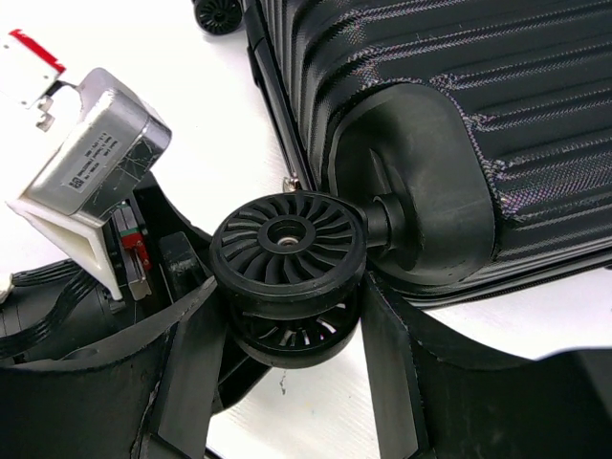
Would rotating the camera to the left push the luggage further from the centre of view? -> yes
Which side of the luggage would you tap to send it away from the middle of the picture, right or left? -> left
